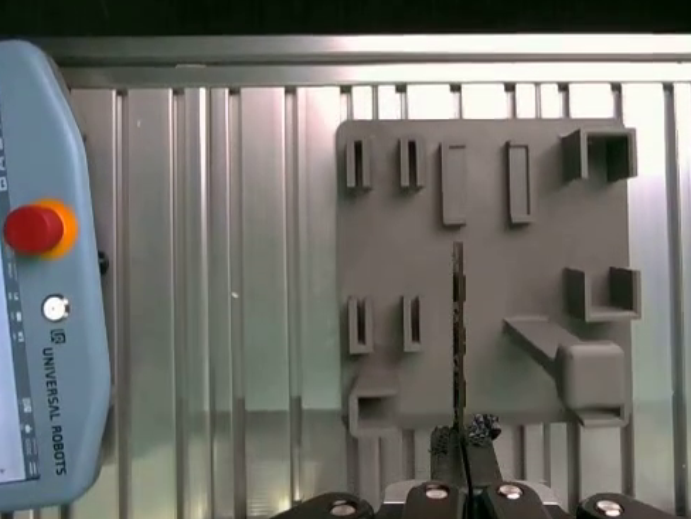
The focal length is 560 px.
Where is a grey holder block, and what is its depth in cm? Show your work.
Pixel: (606, 298)
Endpoints: (566, 296), (639, 293)
Apparent span = sqrt((639 - 566)**2 + (296 - 293)**2) = 73 px
Real span ~ 4.9 cm
Depth = focal length * real span / apparent span = 560 * 4.9 / 73 = 37.6 cm
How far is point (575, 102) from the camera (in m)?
0.410
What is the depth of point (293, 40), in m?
0.401
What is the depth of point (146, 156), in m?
0.393
